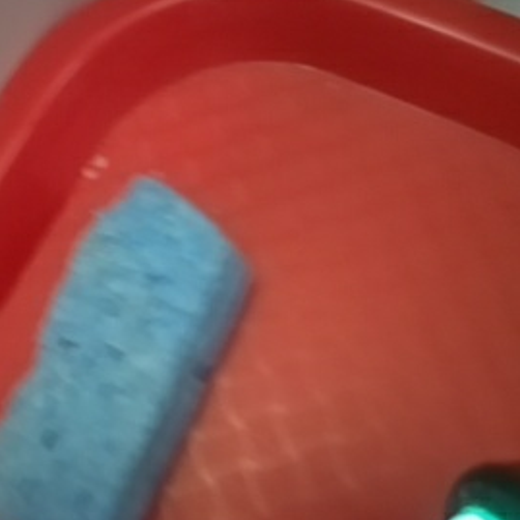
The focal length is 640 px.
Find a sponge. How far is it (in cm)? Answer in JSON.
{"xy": [74, 462], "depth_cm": 10.2}
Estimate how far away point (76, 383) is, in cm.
10.5
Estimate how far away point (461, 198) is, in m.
0.13
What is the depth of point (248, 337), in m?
0.12
